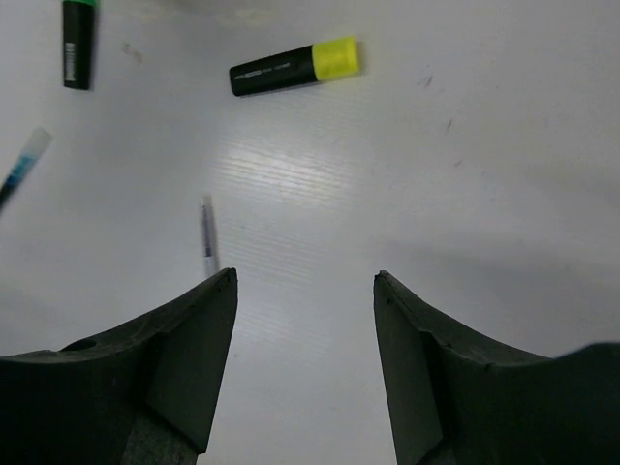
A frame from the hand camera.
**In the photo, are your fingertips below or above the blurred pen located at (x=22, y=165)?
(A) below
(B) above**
A

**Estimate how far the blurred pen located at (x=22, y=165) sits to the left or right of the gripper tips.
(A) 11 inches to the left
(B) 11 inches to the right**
A

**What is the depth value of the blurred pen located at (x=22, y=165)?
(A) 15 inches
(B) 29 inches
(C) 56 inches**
A

